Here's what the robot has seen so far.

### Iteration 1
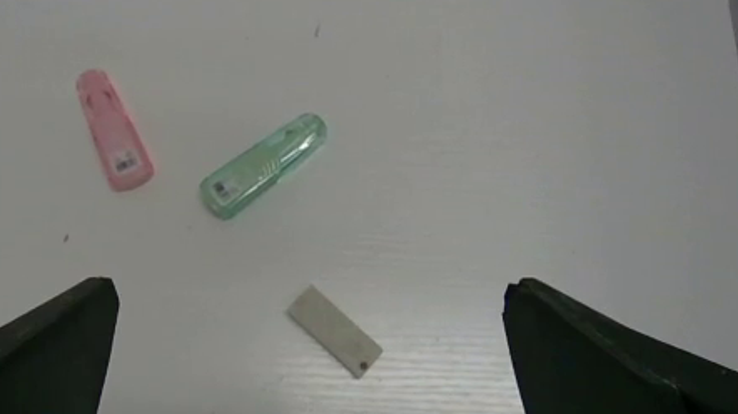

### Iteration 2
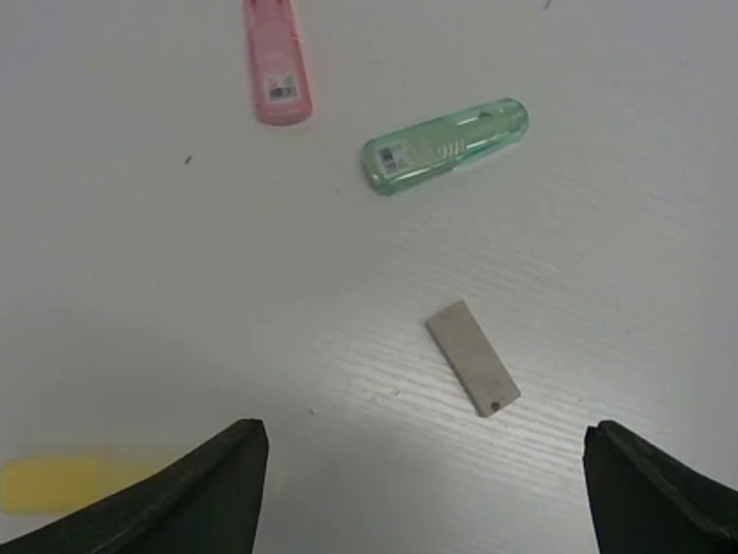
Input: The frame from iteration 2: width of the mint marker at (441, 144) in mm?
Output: approx. 26 mm
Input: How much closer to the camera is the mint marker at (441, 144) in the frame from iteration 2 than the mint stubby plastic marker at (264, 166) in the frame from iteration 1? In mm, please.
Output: 52 mm
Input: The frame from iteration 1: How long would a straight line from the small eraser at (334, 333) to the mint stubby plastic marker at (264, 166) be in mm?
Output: approx. 105 mm
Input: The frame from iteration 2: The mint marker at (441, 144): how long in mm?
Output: approx. 87 mm
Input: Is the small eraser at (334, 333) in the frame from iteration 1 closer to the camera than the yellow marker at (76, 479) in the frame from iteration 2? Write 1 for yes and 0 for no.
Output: 0
